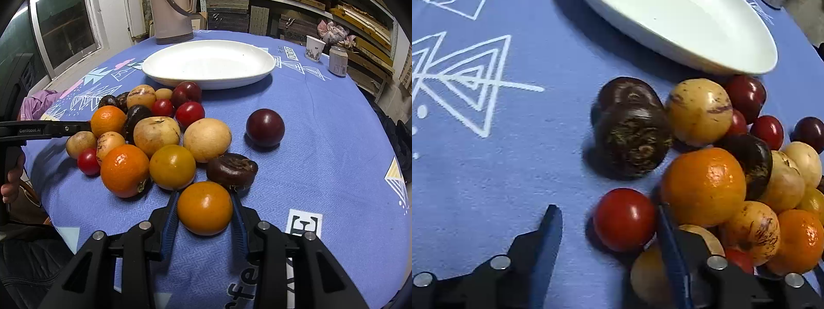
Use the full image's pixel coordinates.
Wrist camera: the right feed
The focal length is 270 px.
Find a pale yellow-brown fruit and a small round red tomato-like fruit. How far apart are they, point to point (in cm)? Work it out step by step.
Pale yellow-brown fruit: at (652, 273), depth ≈ 10.3 cm
Small round red tomato-like fruit: at (625, 225), depth ≈ 11.4 cm
Gap in the image plane ≈ 2.2 cm
Depth gap = 11.4 - 10.3 = 1.1 cm
Distance = sqrt(gap in the image plane^2 + depth gap^2) = sqrt(2.2^2 + 1.1^2) = 2.5 cm
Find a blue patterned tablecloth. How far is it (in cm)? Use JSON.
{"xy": [442, 152], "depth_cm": 12.6}
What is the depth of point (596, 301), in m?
0.113
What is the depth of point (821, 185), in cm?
17.8
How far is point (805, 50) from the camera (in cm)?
41.1
